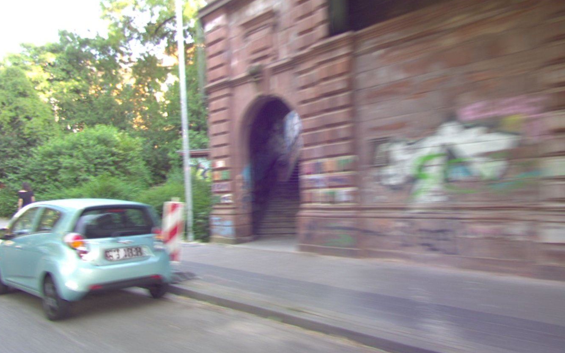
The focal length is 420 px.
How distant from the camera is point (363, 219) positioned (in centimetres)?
806

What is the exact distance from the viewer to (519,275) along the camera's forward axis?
235 inches

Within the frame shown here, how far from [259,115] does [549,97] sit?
7.47 m

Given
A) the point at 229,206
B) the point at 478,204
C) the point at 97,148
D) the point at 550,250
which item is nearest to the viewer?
the point at 550,250

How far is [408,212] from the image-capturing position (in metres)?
7.45

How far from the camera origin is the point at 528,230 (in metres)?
5.90

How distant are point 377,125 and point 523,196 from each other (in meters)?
2.88

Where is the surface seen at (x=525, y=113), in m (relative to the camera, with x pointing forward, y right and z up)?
(6.03, 3.59, 0.91)

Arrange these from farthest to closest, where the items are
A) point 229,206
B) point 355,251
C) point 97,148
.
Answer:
point 97,148 > point 229,206 > point 355,251

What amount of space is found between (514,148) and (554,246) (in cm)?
153

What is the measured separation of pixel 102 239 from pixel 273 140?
10.6m

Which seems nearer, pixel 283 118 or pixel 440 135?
pixel 440 135

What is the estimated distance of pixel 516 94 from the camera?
6133mm

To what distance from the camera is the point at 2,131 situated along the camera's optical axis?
2349 centimetres

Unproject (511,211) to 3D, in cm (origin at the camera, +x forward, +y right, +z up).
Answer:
(616, 350, -51)

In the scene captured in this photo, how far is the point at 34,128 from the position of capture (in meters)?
23.4

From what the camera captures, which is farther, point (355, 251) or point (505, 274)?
point (355, 251)

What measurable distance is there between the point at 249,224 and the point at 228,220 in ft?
1.87

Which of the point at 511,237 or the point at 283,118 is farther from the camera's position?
the point at 283,118

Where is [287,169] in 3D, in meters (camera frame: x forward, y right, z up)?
(18.59, 0.25, 0.29)

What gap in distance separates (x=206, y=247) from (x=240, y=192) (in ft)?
5.52

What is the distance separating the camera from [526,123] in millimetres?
6040

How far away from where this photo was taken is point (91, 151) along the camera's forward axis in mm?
20043
